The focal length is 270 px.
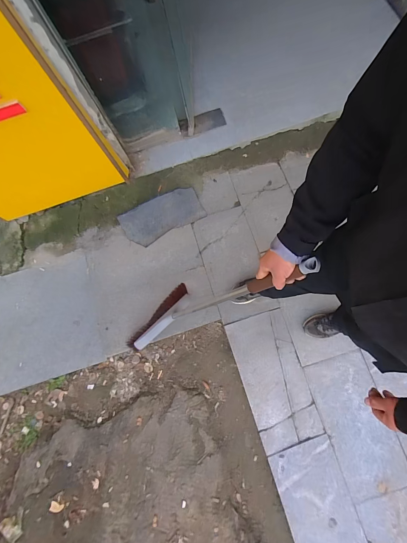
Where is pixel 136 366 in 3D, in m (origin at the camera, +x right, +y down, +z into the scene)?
(-0.332, 0.471, 1.371)

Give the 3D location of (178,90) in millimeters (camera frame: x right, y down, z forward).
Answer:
(-142, -1043, 1487)

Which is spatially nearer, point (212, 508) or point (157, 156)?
point (212, 508)

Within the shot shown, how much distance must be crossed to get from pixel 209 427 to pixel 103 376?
0.575 metres

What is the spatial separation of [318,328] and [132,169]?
4.360 feet

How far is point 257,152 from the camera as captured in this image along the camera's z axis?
1.533 m

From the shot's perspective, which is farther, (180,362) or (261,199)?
(261,199)

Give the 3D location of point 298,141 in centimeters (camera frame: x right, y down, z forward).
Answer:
(56.2, -77.4, 151.3)

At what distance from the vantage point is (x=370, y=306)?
39.5 centimetres

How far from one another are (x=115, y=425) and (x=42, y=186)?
122.3cm

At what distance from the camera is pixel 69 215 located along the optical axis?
1492mm

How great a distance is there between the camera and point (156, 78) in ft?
4.872

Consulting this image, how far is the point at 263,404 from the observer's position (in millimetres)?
1294

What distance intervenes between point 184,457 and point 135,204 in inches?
50.45

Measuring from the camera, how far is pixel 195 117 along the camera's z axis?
5.137ft

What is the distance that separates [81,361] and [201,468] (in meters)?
0.754

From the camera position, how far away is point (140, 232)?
1.486 m

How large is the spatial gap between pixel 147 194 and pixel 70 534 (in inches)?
63.23

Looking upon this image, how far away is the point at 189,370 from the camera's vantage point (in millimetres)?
1342

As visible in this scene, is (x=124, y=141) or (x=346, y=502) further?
(x=124, y=141)

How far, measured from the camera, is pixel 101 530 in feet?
3.902
